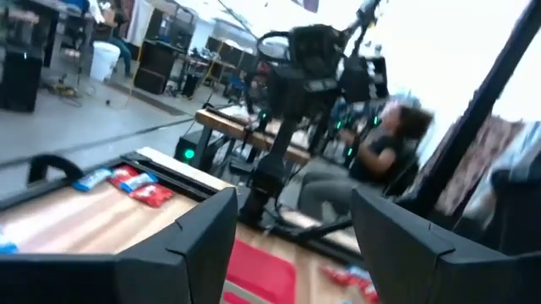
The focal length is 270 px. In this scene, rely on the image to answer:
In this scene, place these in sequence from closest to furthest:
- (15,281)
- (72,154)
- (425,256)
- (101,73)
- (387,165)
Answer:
(15,281), (425,256), (387,165), (72,154), (101,73)

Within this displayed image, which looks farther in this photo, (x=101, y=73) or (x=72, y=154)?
(x=101, y=73)

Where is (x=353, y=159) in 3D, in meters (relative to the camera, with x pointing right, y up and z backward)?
(0.571, -0.035, -1.919)

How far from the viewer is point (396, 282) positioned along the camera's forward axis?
2.97 inches

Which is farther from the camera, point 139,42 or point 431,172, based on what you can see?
point 139,42

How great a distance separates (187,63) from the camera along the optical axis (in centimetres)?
512.1

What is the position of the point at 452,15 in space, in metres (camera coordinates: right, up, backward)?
(2.333, 1.794, -3.500)

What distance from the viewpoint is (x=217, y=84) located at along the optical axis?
5.228m

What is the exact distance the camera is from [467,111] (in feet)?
1.905

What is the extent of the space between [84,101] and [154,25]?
2.109 metres

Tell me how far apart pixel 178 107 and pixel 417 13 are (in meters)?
4.056

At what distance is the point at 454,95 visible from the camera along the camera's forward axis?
3723 mm

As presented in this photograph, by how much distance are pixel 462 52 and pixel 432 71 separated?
0.399 m

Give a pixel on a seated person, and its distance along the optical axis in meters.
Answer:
[381,152], 1.875 meters

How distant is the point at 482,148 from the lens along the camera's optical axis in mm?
3024

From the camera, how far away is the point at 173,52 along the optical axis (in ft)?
16.497

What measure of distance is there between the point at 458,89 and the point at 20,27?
5.362 metres

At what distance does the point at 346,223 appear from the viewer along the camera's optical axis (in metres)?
0.669
